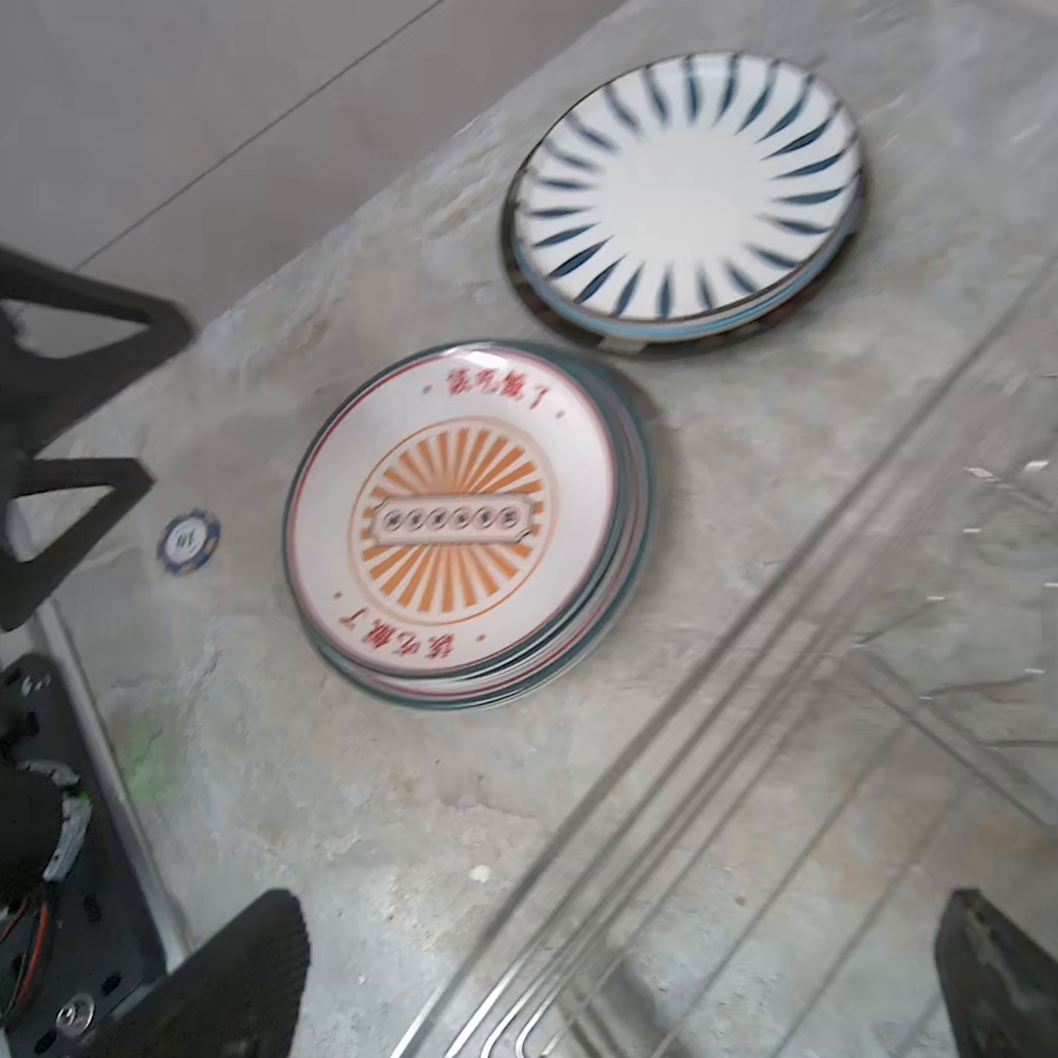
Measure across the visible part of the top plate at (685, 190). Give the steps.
True size: about 21.3 cm
Edges: (516, 204), (857, 181)
Apparent size = sqrt((857 - 516)^2 + (204 - 181)^2) = 342 px
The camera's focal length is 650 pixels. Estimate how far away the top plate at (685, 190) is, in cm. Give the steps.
Distance from the camera = focal length * true size / apparent size = 650 * 21.3 / 342 = 40.5 cm
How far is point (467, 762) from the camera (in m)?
0.32
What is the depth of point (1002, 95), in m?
0.41
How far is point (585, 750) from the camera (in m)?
0.31
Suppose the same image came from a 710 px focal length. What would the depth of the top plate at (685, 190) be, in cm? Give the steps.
Distance from the camera = focal length * true size / apparent size = 710 * 21.3 / 342 = 44.2 cm
